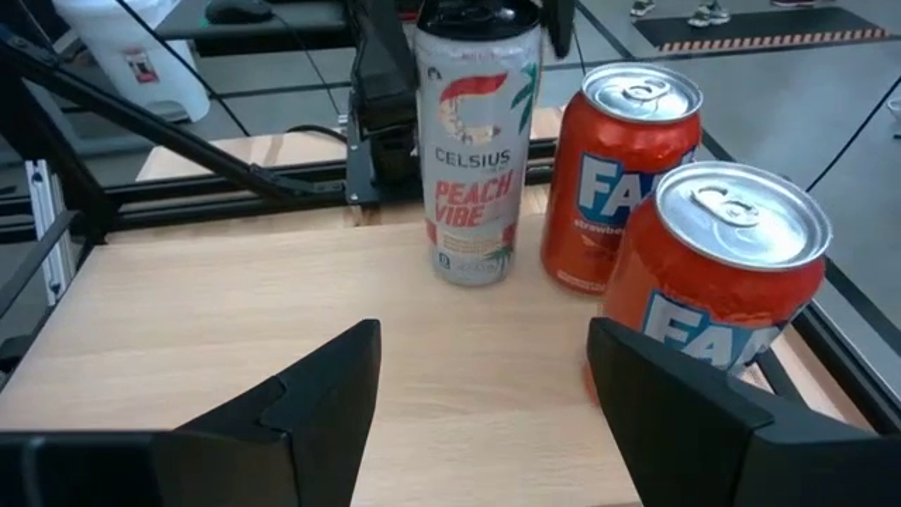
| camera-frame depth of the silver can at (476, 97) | 198 mm |
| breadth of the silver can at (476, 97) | 55 mm |
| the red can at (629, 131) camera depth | 206 mm |
